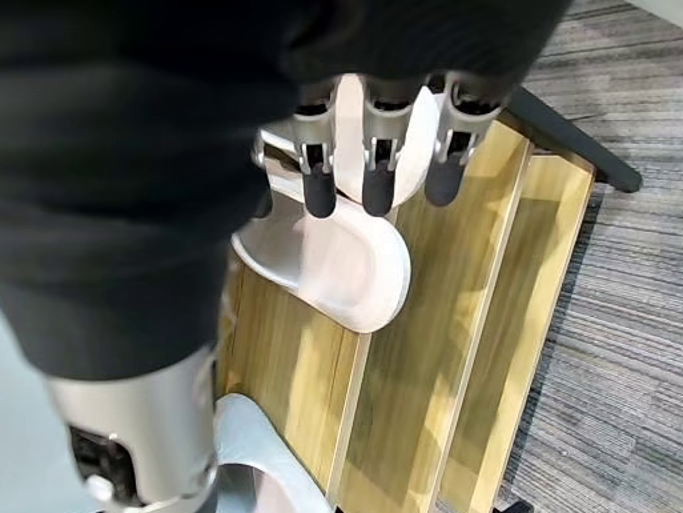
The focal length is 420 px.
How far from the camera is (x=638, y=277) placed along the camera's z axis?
0.601 metres

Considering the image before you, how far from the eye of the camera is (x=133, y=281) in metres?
0.045

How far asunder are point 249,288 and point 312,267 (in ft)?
0.477

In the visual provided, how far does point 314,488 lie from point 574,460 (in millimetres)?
467

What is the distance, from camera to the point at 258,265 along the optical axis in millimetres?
351

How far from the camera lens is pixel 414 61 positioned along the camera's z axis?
0.074 meters

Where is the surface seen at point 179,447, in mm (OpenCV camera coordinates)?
(-24, 28, 57)

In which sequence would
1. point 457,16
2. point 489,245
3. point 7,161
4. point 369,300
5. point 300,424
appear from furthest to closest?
point 489,245 > point 300,424 > point 369,300 > point 457,16 > point 7,161

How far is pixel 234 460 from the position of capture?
0.367 m

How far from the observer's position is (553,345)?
0.664m

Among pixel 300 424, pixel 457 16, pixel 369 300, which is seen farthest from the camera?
pixel 300 424

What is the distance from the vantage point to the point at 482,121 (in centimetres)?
14.8

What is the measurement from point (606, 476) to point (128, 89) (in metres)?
0.753

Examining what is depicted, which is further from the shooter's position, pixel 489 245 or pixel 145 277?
pixel 489 245

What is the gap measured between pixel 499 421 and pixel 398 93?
595 mm

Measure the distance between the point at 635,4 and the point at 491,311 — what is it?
0.421 meters

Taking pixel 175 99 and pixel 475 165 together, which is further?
pixel 475 165

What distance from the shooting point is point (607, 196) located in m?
0.633

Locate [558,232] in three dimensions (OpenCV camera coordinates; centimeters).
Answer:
(27.8, -2.9, 58.0)

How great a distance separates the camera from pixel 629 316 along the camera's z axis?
603mm

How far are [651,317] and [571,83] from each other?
35.1 cm

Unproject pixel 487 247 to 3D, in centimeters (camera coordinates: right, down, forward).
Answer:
(15.1, -0.9, 45.7)

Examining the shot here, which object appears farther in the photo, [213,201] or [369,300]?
[369,300]
